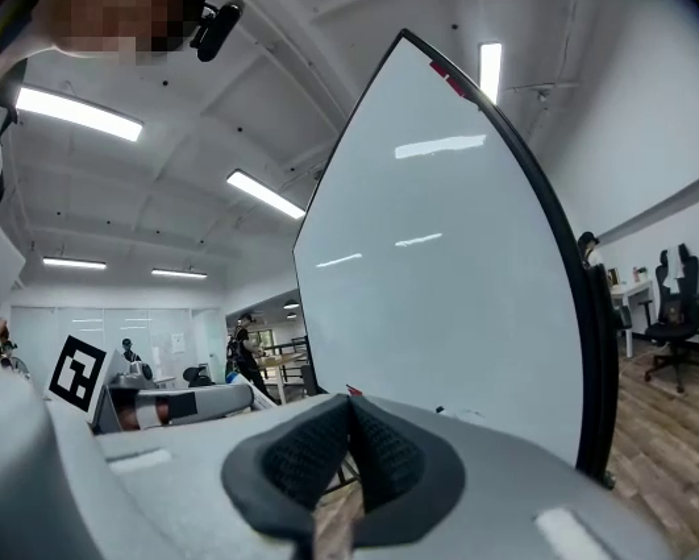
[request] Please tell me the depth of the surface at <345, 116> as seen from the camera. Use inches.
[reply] 83
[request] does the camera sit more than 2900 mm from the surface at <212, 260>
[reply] yes
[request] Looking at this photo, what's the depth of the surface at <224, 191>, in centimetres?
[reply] 304
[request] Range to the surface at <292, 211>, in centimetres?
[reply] 277
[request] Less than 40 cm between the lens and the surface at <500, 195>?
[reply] yes
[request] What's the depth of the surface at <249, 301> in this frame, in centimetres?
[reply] 472
